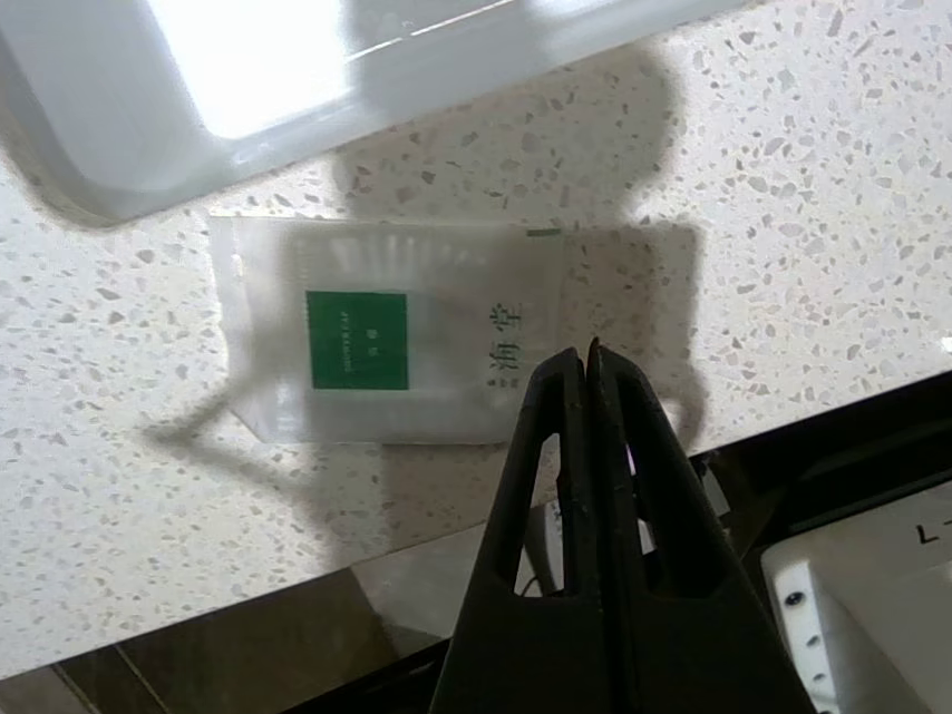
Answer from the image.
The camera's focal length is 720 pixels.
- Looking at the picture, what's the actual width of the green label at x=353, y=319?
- Around 2.8 cm, I'd say.
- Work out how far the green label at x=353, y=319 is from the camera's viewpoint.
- Roughly 20.8 cm from the viewpoint.
